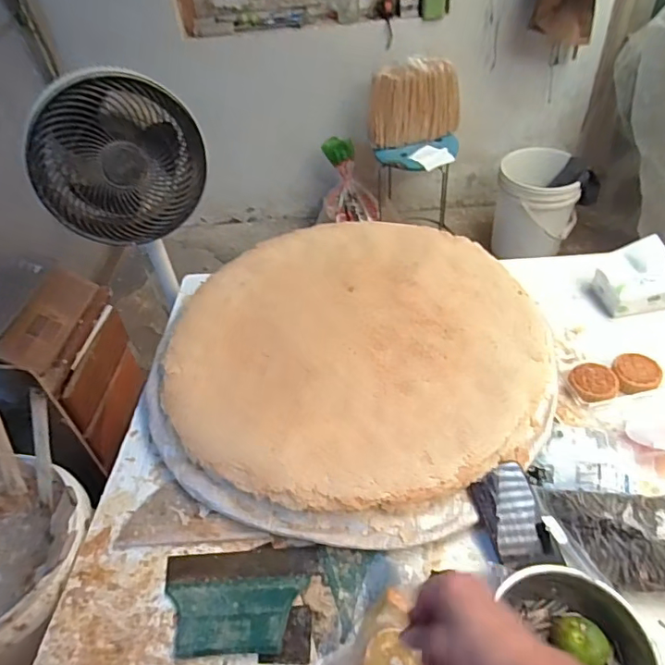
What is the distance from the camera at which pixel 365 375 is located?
80.6 cm

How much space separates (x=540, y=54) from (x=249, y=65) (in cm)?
109.7

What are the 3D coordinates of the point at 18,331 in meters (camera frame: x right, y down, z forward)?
(-0.757, -0.002, 1.246)

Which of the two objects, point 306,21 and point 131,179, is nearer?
point 131,179

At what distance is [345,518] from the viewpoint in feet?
2.27

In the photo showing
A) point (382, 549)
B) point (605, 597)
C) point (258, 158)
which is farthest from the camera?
point (258, 158)

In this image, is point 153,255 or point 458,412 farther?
point 153,255

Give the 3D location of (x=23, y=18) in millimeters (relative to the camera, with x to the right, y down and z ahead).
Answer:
(-1061, -1080, 1756)

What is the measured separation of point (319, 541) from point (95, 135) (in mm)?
717

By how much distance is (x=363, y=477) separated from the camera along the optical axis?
27.04 inches

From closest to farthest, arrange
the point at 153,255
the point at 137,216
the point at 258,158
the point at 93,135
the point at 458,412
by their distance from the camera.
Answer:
the point at 458,412
the point at 93,135
the point at 137,216
the point at 153,255
the point at 258,158

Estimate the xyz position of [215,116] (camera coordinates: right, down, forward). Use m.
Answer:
(-0.481, -0.889, 2.126)

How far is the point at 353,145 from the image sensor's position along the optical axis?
2.10 meters

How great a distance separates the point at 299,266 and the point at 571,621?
69.2 cm

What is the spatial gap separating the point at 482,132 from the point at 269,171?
91.9cm

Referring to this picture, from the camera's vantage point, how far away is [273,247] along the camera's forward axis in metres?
1.06

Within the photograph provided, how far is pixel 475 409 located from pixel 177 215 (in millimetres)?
630

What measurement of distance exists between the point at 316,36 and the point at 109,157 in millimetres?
1404

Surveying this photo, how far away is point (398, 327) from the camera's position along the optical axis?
87.1 centimetres

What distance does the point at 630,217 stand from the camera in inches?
80.65

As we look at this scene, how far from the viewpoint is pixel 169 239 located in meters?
2.34

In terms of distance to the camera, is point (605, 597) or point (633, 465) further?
point (633, 465)

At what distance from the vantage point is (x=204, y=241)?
2.38m
